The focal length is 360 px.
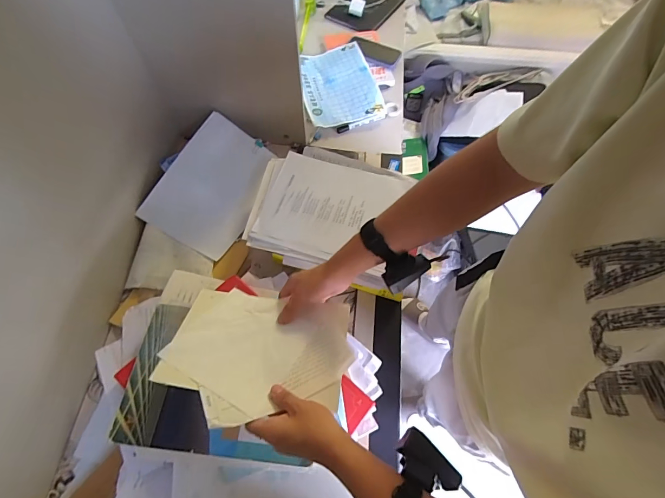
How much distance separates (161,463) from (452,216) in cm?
55.0

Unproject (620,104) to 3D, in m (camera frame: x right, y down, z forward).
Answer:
(0.217, -0.109, 0.270)

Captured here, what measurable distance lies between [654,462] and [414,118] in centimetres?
159.1

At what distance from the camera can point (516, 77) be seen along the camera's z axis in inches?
58.92

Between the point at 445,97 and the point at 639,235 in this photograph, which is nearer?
the point at 639,235

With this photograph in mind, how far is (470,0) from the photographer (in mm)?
1694

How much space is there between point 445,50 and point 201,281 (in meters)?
1.39

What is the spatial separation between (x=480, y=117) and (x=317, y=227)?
3.372 ft

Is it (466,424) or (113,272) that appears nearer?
(466,424)

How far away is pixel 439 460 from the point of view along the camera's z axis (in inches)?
15.50

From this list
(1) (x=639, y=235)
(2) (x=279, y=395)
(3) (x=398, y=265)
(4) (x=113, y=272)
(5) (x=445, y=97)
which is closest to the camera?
(1) (x=639, y=235)

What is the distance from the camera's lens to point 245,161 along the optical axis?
33.34 inches

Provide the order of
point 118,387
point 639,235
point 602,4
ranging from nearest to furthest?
1. point 639,235
2. point 118,387
3. point 602,4

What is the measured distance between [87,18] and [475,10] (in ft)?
5.42

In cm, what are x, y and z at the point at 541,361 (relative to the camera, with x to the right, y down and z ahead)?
(20.0, 10.8, 34.4)

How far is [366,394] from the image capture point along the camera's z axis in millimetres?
619

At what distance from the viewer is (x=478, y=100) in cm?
144.6

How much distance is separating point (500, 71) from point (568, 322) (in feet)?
4.98

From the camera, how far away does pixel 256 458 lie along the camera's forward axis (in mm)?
515

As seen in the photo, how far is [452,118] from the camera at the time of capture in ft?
4.74

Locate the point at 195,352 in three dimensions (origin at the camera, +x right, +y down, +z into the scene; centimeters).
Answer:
(-19.5, 14.7, 51.0)

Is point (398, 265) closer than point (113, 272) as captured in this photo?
Yes

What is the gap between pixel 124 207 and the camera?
28.90 inches
